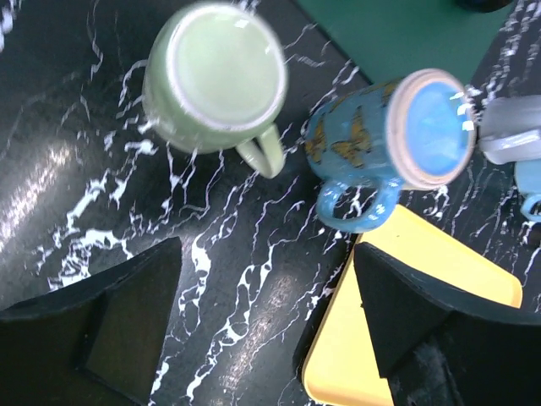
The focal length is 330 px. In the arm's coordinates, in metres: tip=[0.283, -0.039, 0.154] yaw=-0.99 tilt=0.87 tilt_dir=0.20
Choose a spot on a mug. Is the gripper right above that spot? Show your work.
Mug: pixel (215, 85)
Where the gripper would land: (200, 216)
Offset right in the picture: about -0.010 m (measured in the arm's xy plane; from this camera angle, the point appears right of the landing spot)
Offset up in the picture: about 0.085 m
Picture right, in the arm's axes = (cos(yaw), sin(yaw)) = (cos(-0.99), sin(-0.99)) = (0.549, -0.836)
Picture up, in the arm's axes = (-sin(yaw), cos(yaw)) = (0.836, 0.549)
Move = offset right * picture right + offset up * picture up = -0.010 * (0.549, -0.836) + 0.085 * (0.836, 0.549) = (0.066, 0.055) m
New position = tip + move = (0.283, -0.039) + (0.066, 0.055) = (0.349, 0.016) m
Length of the move = sqrt(0.066^2 + 0.055^2) = 0.086 m
Lined up (within 0.02 m)? 0.086 >= 0.02, so no
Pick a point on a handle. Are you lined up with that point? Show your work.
Handle: pixel (269, 161)
Where the gripper would land: (200, 216)
Offset right in the picture: about 0.038 m
Offset up in the picture: about 0.045 m
Picture right, in the arm's axes = (cos(yaw), sin(yaw)) = (cos(-0.99), sin(-0.99)) = (0.549, -0.836)
Picture up, in the arm's axes = (-sin(yaw), cos(yaw)) = (0.836, 0.549)
Move = offset right * picture right + offset up * picture up = 0.038 * (0.549, -0.836) + 0.045 * (0.836, 0.549) = (0.058, -0.007) m
New position = tip + move = (0.283, -0.039) + (0.058, -0.007) = (0.341, -0.046) m
Length of the move = sqrt(0.058^2 + (-0.007)^2) = 0.058 m
Lined up (within 0.02 m)? 0.058 >= 0.02, so no
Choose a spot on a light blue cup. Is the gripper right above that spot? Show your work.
Light blue cup: pixel (399, 134)
Where the gripper would land: (200, 216)
Offset right in the picture: about 0.105 m
Offset up in the picture: about 0.061 m
Picture right, in the arm's axes = (cos(yaw), sin(yaw)) = (cos(-0.99), sin(-0.99)) = (0.549, -0.836)
Picture up, in the arm's axes = (-sin(yaw), cos(yaw)) = (0.836, 0.549)
Move = offset right * picture right + offset up * picture up = 0.105 * (0.549, -0.836) + 0.061 * (0.836, 0.549) = (0.109, -0.054) m
New position = tip + move = (0.283, -0.039) + (0.109, -0.054) = (0.392, -0.093) m
Length of the move = sqrt(0.109^2 + (-0.054)^2) = 0.122 m
Lined up (within 0.02 m)? 0.122 >= 0.02, so no
